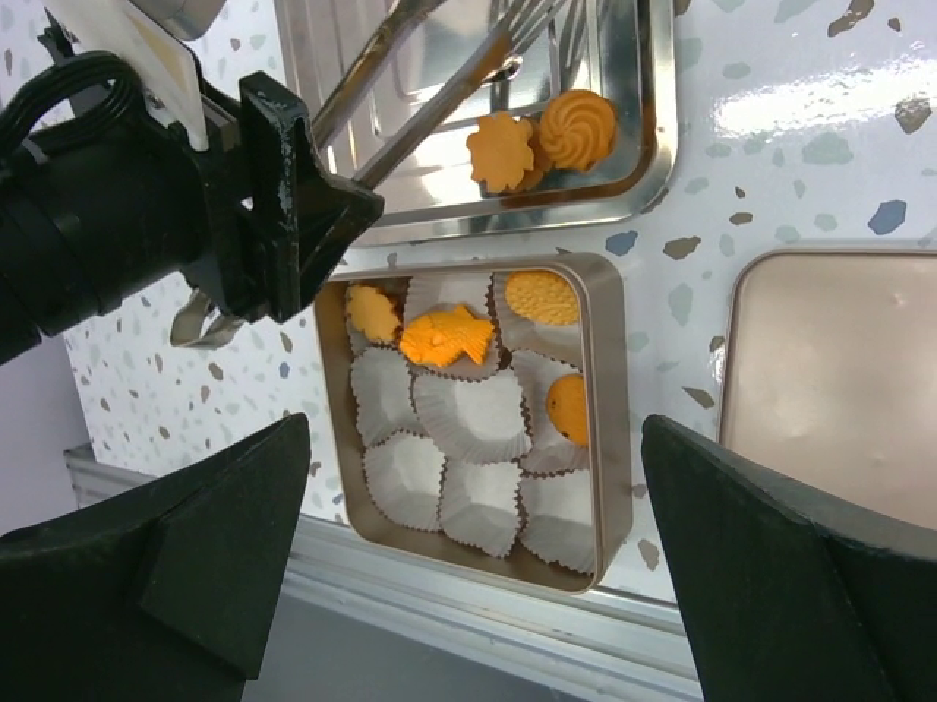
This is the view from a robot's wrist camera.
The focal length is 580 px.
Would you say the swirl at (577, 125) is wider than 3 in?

No

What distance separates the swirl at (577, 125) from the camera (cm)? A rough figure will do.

Around 30 cm

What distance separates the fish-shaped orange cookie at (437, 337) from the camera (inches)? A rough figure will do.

Around 14 in

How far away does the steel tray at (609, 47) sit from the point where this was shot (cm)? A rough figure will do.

Around 29 cm

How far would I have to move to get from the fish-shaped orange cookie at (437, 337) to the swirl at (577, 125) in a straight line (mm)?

Around 147 mm

